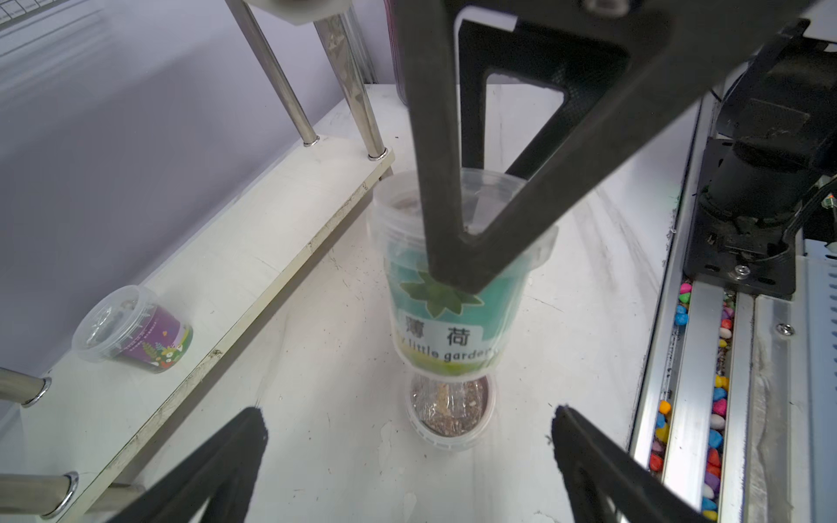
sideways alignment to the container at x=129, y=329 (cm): 25.1 left
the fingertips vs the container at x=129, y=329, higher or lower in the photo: lower
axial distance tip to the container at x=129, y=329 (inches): 5.7
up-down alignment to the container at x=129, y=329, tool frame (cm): 8.3 down
